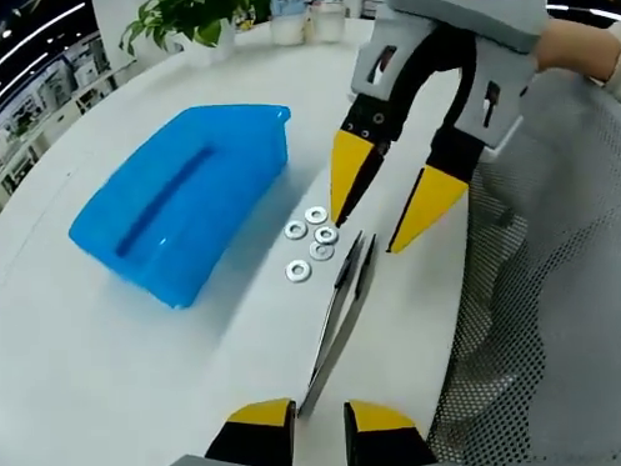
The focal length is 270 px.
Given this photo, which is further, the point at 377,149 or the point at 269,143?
the point at 269,143

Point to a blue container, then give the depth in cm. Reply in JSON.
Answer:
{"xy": [176, 205], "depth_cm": 21.2}

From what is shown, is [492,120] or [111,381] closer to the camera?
[492,120]

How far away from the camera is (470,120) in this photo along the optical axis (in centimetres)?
9.8

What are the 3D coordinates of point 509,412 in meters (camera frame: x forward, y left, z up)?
(0.085, -0.107, -0.091)

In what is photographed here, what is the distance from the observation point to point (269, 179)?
210 millimetres

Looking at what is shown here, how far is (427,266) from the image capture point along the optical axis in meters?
0.160

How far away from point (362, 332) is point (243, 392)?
7.5cm

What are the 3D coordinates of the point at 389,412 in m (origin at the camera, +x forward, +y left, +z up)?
(0.081, -0.030, -0.068)

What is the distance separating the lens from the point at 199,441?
0.102 m

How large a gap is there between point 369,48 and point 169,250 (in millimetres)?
148

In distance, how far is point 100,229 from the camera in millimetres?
166

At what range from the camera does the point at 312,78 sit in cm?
38.6

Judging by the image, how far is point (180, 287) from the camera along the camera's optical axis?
139mm

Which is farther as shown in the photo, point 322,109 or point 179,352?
point 322,109

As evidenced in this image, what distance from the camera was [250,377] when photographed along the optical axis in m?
0.126

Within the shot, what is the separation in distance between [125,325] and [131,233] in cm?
8.4

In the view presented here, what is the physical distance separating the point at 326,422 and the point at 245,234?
0.444 feet
